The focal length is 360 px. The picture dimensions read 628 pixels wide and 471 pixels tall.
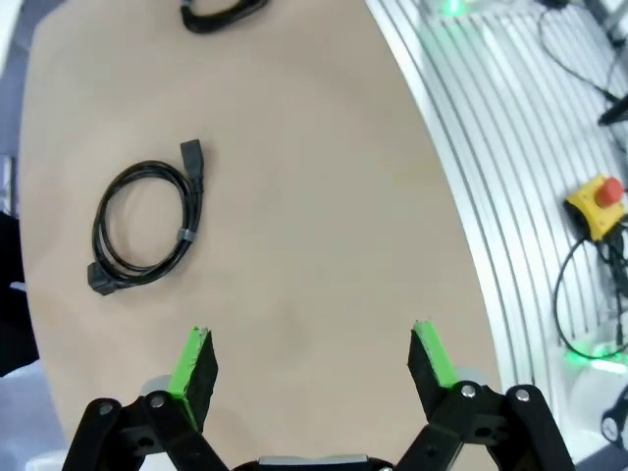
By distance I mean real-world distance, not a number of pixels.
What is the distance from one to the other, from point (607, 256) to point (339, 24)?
554 mm

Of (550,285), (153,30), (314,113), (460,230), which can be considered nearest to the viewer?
(460,230)

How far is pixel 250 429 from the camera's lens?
0.356m

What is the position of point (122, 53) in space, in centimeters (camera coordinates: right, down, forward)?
(-29.1, -28.8, 43.4)

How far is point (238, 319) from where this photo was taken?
1.215 ft

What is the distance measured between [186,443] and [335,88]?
389 mm

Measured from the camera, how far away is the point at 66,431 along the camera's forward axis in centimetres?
38.3

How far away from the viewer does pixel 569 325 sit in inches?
17.83

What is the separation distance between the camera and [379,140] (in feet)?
1.223

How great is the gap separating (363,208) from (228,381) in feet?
0.784

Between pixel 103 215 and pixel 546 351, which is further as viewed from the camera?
pixel 546 351

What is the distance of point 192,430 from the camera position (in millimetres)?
80

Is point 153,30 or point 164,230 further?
point 153,30

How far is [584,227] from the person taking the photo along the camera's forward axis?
44.7cm

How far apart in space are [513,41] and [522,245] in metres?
0.382

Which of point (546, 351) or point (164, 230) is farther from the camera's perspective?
point (546, 351)

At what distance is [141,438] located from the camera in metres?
0.086

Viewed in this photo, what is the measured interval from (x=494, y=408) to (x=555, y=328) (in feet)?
1.656

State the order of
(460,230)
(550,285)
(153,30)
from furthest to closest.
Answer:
(550,285)
(153,30)
(460,230)

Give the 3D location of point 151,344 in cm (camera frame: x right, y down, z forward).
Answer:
(-19.1, 12.2, 37.9)

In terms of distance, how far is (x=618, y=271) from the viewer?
423 mm

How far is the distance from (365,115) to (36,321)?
536 millimetres

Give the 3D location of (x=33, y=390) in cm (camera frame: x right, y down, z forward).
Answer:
(-152.1, 80.8, 138.2)
